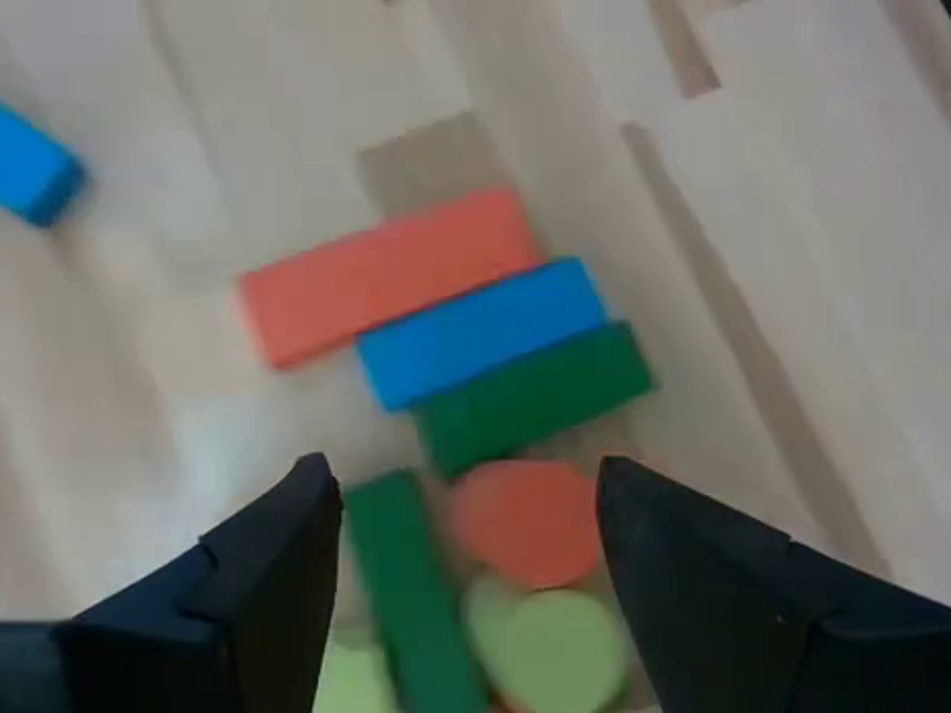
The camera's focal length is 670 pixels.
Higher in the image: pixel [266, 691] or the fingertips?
The fingertips.
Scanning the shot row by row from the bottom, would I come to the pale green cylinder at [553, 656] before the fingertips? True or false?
True.
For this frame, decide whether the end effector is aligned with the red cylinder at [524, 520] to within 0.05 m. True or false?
True.
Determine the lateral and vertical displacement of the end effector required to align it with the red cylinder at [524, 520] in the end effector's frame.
Right by 0.017 m and down by 0.028 m.
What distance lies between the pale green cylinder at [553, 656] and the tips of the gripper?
0.066 m.
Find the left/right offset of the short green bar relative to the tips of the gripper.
Left by 0.009 m.
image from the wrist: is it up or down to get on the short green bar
Down.
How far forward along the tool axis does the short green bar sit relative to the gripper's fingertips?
0.064 m.
